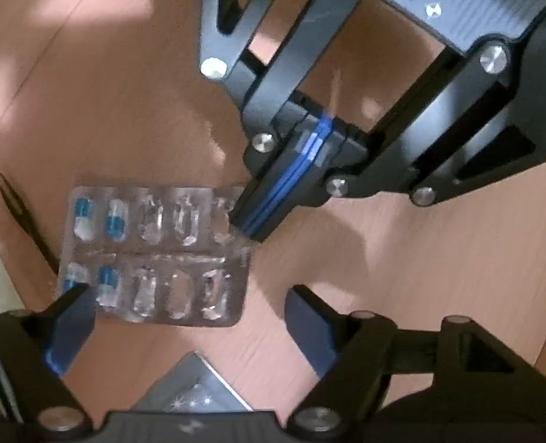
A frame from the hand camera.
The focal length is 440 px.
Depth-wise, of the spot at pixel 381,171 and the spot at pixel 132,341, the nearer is the spot at pixel 381,171.
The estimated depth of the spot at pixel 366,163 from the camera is 0.136 m.
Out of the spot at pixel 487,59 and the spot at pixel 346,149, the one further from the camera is the spot at pixel 346,149.
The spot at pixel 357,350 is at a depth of 0.091 m.
